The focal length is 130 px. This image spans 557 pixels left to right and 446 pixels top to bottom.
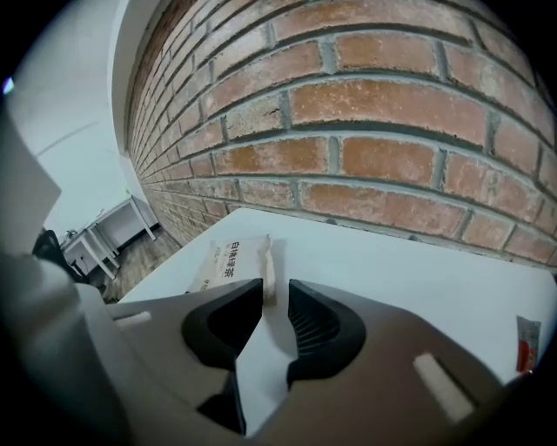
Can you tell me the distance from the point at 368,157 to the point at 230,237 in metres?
0.207

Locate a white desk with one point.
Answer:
(103, 246)

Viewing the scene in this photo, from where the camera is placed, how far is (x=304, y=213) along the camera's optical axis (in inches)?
7.97

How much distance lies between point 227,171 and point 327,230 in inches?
8.40

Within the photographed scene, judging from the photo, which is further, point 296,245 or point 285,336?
point 296,245

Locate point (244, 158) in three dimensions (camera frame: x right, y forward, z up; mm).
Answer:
(-55, 204, 100)

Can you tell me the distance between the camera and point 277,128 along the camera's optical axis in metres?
0.151

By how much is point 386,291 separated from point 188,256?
0.238 meters

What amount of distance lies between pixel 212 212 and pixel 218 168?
0.529 ft

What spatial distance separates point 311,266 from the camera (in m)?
0.130

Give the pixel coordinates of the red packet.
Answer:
[526, 343]

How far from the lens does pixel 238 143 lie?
19.4cm

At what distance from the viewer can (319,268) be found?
126 millimetres

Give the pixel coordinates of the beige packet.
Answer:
(227, 262)

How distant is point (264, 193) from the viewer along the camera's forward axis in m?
0.224

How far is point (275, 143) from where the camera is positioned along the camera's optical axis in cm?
16.4

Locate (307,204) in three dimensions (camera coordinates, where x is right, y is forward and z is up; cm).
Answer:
(4.4, 19.0, 2.1)

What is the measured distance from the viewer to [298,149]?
15.3 cm

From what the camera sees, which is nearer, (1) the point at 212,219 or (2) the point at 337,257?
(2) the point at 337,257

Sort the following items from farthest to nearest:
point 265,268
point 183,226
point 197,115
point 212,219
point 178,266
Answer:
point 183,226, point 212,219, point 197,115, point 178,266, point 265,268
